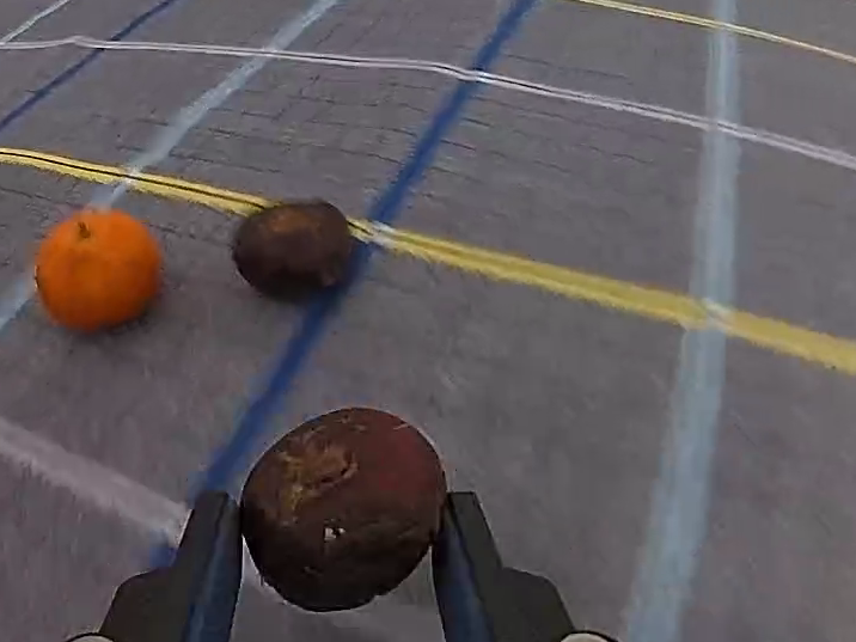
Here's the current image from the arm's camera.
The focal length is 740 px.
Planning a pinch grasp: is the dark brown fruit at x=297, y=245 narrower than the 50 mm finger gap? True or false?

True

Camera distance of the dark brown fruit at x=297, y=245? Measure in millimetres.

197 mm

